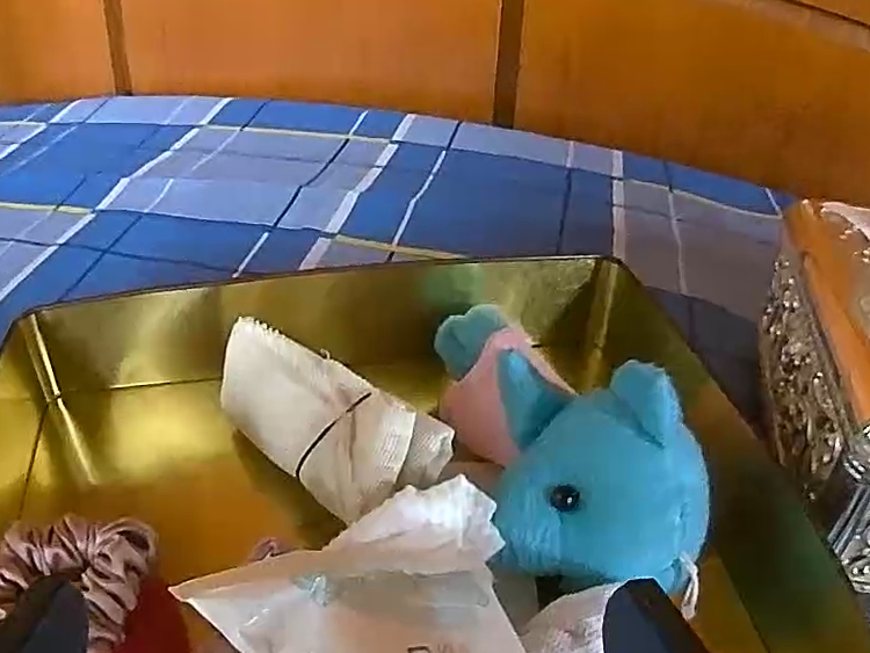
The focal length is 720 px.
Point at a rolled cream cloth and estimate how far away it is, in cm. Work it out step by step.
Location: (339, 415)
Edges: (295, 479), (356, 374)
Apparent size = √((356 − 295)² + (479 − 374)²) = 121 px
Physical size ≈ 4.4 cm
Depth = focal length × physical size ÷ apparent size = 720 × 4.4 ÷ 121 = 26.2 cm
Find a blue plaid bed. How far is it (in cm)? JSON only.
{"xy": [72, 224], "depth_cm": 46.6}
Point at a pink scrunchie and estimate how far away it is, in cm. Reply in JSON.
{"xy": [84, 560], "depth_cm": 18.9}
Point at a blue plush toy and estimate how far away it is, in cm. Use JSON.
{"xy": [606, 479], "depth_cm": 19.6}
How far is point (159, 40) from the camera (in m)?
0.64
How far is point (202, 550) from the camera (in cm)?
26.1
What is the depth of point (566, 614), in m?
0.18
